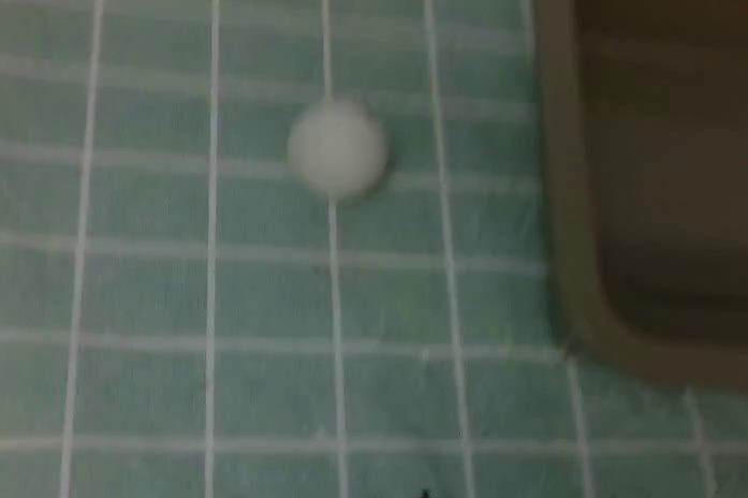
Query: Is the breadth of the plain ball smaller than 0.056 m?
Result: yep
